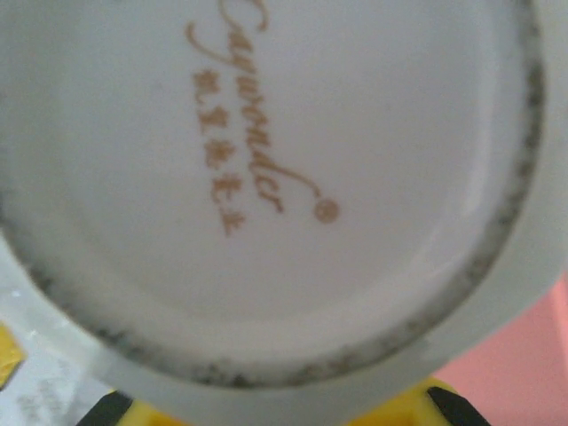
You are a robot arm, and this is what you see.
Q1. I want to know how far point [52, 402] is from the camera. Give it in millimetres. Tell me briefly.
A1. Somewhere near 466 mm.

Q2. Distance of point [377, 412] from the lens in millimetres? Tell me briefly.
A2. Depth: 57 mm.

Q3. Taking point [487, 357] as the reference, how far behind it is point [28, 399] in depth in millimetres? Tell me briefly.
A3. Estimated 248 mm.

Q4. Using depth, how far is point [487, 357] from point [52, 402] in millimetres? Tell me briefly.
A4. The distance is about 528 mm.

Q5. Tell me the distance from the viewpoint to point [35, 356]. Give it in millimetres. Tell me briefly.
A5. I'd say 510 mm.

